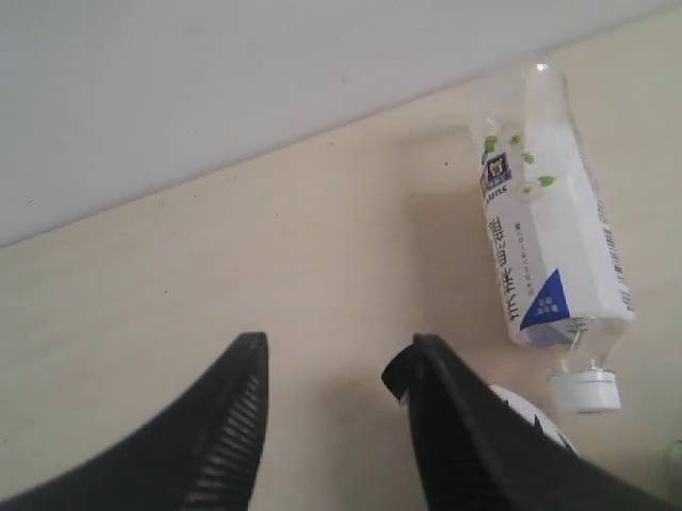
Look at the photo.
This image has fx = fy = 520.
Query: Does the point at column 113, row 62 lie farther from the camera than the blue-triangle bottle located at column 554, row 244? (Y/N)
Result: Y.
